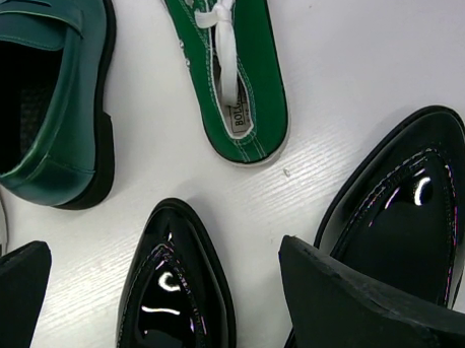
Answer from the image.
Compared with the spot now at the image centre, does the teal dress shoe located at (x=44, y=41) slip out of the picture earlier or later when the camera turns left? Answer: later
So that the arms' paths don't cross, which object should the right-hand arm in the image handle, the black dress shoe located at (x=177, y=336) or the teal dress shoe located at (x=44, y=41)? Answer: the black dress shoe
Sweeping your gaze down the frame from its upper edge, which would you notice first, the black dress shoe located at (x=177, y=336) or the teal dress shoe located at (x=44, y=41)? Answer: the teal dress shoe
